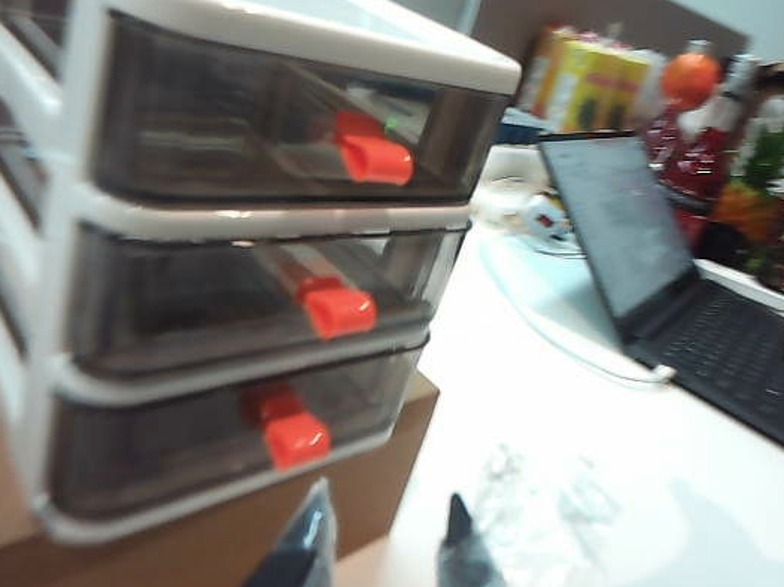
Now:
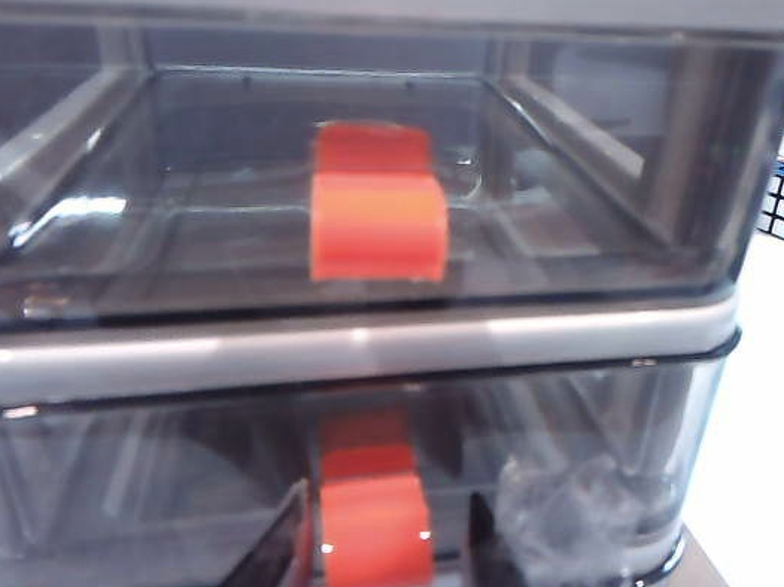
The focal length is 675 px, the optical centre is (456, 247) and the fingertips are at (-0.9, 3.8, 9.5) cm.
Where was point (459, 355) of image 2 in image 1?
[375, 223]
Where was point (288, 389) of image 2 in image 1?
[287, 241]
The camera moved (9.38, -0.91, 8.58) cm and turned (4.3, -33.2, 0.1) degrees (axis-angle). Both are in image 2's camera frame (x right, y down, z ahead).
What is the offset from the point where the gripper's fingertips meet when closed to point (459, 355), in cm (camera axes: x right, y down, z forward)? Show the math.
Match in image 1: (375, 223)
Lens distortion: small
With the camera's turn undone = (375, 223) rotated by (-4.3, 33.2, -0.1) degrees = (791, 275)
Disparity in x = 791 - 459 = 332 px
Pixels from centre = 791 - 456 = 335 px
Depth = (focal length × move right - pixels from centre × move ahead) / disparity = (675 × 9.38 - 335 × 8.58) / 332 = (6331.5 - 2874.3) / 332 = 3457.2 / 332 = 10.4 cm
Right of the camera = (x - centre x) × depth / focal length = (459 - 456) × 10.4 / 675 = 0.0 cm
Down from the camera = (y - centre y) × depth / focal length = (355 - 247) × 10.4 / 675 = 1.7 cm
Offset = (right, down, depth) - fingertips = (0.0, 1.7, 10.4) - (-0.9, 3.8, 9.5) = (0.9, -2.1, 0.9) cm
Is that point where the fingertips would close? no
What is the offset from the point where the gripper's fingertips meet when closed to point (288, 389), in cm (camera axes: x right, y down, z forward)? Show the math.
Match in image 1: (287, 241)
Lens distortion: small
With the camera's turn undone = (287, 241) rotated by (-4.3, 33.2, -0.1) degrees = (691, 294)
Disparity in x = 691 - 288 = 403 px
Pixels from centre = 691 - 456 = 235 px
Depth = (focal length × move right - pixels from centre × move ahead) / disparity = (675 × 9.38 - 235 × 8.58) / 403 = (6331.5 - 2016.3) / 403 = 4315.2 / 403 = 10.7 cm
Right of the camera = (x - centre x) × depth / focal length = (288 - 456) × 10.7 / 675 = -2.7 cm
Down from the camera = (y - centre y) × depth / focal length = (389 - 247) × 10.7 / 675 = 2.3 cm
Offset = (right, down, depth) - fingertips = (-2.7, 2.3, 10.7) - (-0.9, 3.8, 9.5) = (-1.8, -1.5, 1.2) cm
Is that point where the fingertips would close? no
